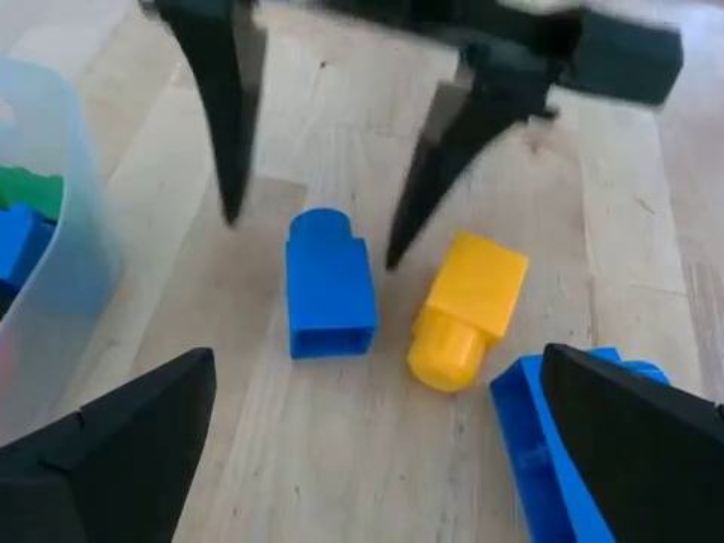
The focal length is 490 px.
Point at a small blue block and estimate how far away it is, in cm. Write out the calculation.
Pixel: (331, 284)
Opposite edges: (326, 209), (335, 358)
Size in the image = √((335 − 326)² + (358 − 209)²) = 149 px
Actual size ≈ 6.2 cm
Depth = focal length × actual size ÷ size in the image = 490 × 6.2 ÷ 149 = 20.4 cm
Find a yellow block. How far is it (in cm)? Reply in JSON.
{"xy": [465, 306], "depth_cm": 18.8}
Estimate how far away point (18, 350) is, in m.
0.154
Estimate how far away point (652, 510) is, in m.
0.075
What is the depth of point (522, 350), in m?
0.209
